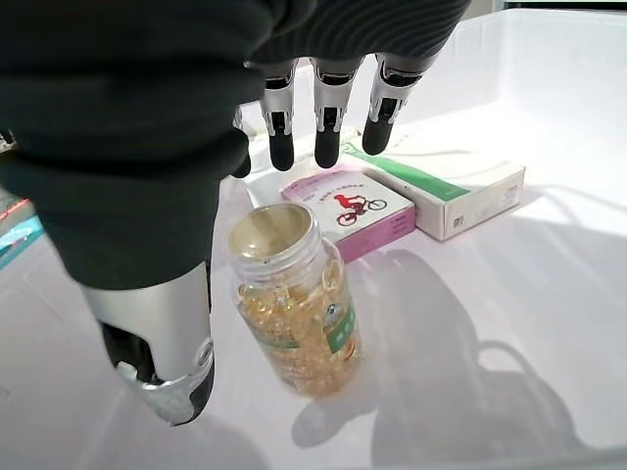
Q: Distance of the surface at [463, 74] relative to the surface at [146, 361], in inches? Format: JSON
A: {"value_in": 17.1}
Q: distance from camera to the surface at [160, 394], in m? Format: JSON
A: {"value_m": 0.074}
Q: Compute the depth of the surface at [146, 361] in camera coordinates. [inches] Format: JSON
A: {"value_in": 2.7}
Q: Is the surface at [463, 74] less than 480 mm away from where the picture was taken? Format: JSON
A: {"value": true}
